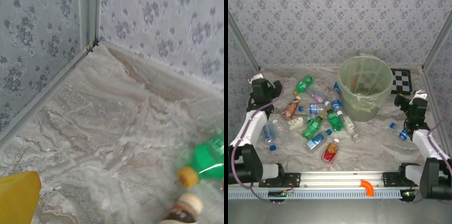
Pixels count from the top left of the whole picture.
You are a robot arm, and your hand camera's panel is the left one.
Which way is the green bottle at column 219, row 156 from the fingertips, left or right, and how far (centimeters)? 13.4 right
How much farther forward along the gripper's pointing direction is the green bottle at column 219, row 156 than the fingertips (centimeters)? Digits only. 15.1
